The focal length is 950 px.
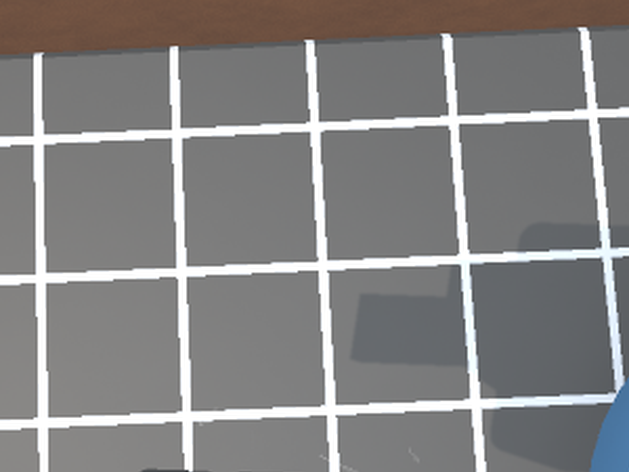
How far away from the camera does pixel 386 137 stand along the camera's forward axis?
0.850ft

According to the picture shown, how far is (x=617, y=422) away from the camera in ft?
0.813

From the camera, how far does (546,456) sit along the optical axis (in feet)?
0.835

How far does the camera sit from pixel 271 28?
2.976 ft

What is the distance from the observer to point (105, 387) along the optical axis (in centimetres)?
24.8

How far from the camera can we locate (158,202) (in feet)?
0.830

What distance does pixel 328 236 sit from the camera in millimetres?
256
